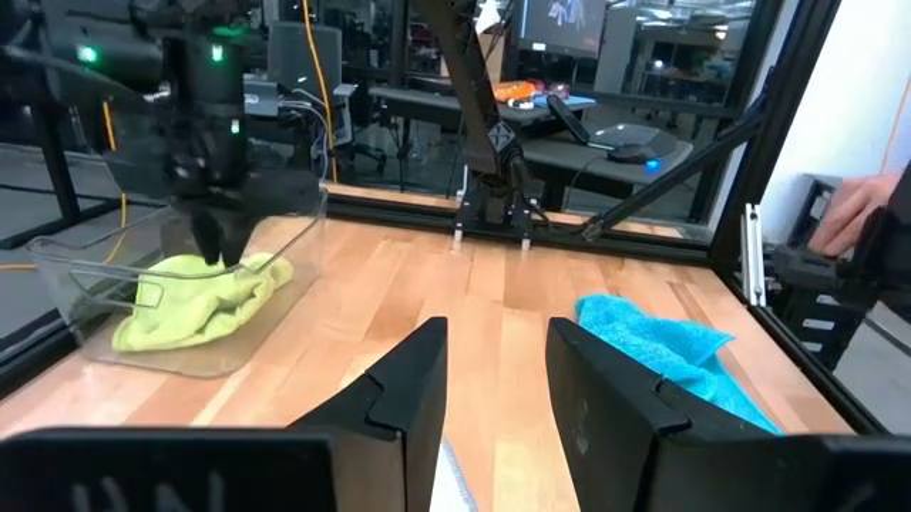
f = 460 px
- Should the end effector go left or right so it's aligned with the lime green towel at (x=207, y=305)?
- left
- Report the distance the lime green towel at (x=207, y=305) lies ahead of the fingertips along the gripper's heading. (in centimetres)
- approx. 24.4 centimetres
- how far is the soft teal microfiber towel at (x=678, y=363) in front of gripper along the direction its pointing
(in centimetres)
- approx. 24.8 centimetres
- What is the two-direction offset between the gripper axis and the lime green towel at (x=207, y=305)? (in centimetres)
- 21.9 centimetres to the left / 10.7 centimetres down
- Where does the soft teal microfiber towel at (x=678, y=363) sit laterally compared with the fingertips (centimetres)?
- 17.9 centimetres to the right
